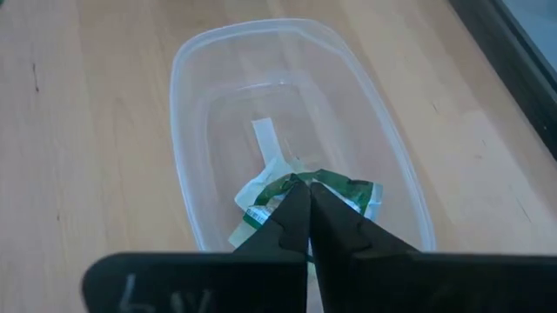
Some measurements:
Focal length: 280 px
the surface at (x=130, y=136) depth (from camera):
16.4cm
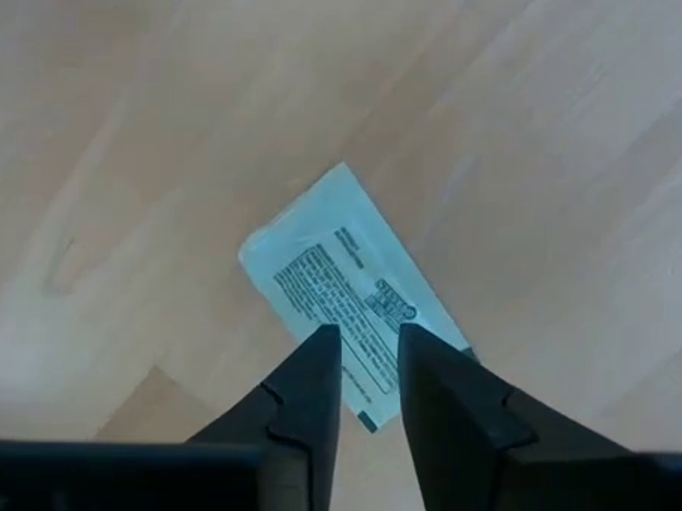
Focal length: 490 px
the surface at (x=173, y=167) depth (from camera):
11.3cm
